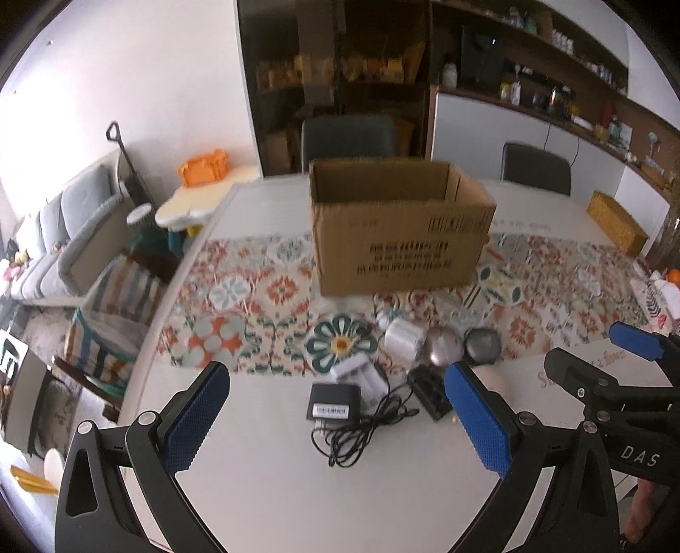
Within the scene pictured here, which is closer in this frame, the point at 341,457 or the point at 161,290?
the point at 341,457

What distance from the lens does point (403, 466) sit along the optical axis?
22.2cm

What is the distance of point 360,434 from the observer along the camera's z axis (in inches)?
9.90

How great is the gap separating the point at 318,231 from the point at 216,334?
0.239 m

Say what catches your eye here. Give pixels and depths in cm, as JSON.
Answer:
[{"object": "bench", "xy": [276, 489], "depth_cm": 22.0}]

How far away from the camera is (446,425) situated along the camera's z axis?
24.4 cm

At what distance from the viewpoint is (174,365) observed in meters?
0.352

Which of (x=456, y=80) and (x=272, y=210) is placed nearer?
(x=272, y=210)

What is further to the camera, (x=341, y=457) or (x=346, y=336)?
(x=346, y=336)

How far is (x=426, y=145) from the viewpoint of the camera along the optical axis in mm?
1115

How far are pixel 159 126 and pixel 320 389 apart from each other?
1950mm

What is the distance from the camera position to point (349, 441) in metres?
0.252

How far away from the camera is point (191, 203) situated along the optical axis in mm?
1221

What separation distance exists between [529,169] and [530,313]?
0.649 metres

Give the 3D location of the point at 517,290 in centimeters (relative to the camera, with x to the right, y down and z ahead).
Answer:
(29.0, 0.3, 34.9)

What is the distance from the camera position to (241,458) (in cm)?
24.8

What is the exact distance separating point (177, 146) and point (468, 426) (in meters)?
1.991

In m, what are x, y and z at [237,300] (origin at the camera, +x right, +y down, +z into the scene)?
(-0.174, 0.019, 0.433)
